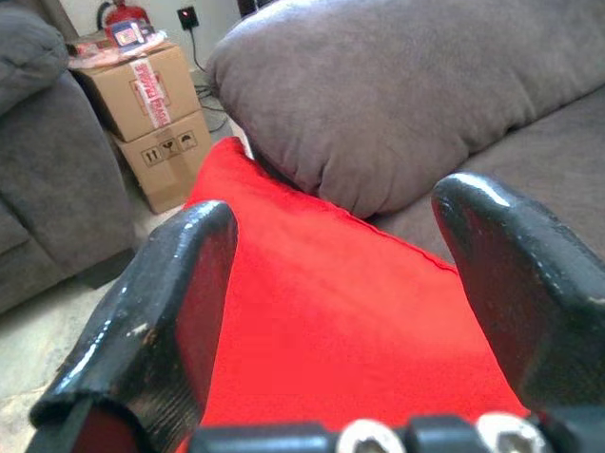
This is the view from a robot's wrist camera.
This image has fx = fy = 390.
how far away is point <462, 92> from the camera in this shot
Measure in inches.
14.1 in

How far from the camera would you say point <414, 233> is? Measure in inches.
13.0 in

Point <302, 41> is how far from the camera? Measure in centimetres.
34.4 cm

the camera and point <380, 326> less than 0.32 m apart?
yes

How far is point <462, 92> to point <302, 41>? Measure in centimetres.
15.7 cm

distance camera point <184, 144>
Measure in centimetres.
106.7 cm

